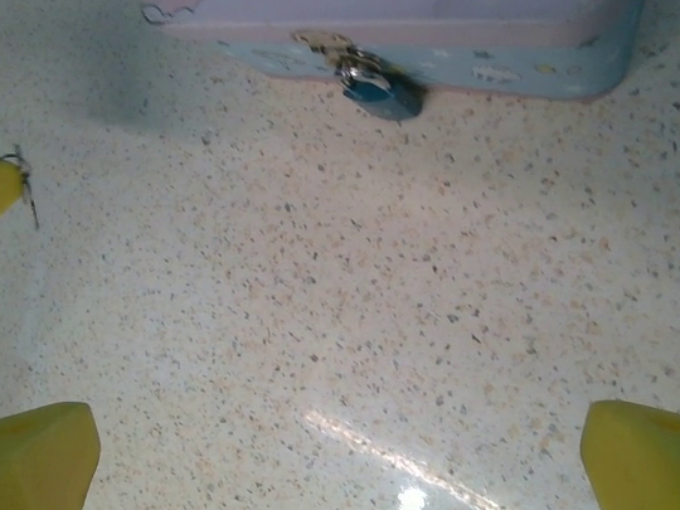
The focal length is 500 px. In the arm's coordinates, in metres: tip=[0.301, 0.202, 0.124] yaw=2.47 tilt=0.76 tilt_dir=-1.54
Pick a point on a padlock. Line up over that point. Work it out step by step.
Padlock: pixel (382, 92)
Going straight down, the gripper lands at: (492, 355)
Offset right in the picture ≈ -0.030 m
Offset up in the picture ≈ 0.101 m
Picture right, in the arm's axes = (cos(yaw), sin(yaw)) = (cos(2.47), sin(2.47)) = (-0.783, 0.622)
Picture up, in the arm's axes = (-sin(yaw), cos(yaw)) = (-0.622, -0.783)
Move = offset right · picture right + offset up · picture up = -0.030 · (-0.783, 0.622) + 0.101 · (-0.622, -0.783) = (-0.039, -0.098) m
Goal = tip + move = (0.301, 0.202) + (-0.039, -0.098) = (0.262, 0.104) m
Length of the move = √((-0.039)² + (-0.098)²) = 0.105 m
Lined up before the move (within 0.02 m)? 0.105 ≥ 0.02, so no
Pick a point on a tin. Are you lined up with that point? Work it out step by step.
Tin: pixel (480, 11)
Going straight down, the gripper lands at: (492, 355)
Offset right in the picture ≈ 0.019 m (measured in the arm's xy plane; from this camera angle, the point appears left of the landing spot)
Offset up in the picture ≈ 0.095 m
Picture right, in the arm's axes = (cos(yaw), sin(yaw)) = (cos(2.47), sin(2.47)) = (-0.783, 0.622)
Picture up, in the arm's axes = (-sin(yaw), cos(yaw)) = (-0.622, -0.783)
Move = offset right · picture right + offset up · picture up = 0.019 · (-0.783, 0.622) + 0.095 · (-0.622, -0.783) = (-0.074, -0.063) m
Goal = tip + move = (0.301, 0.202) + (-0.074, -0.063) = (0.227, 0.139) m
Length of the move = √((-0.074)² + (-0.063)²) = 0.097 m
Lined up (within 0.02 m)? 0.097 ≥ 0.02, so no
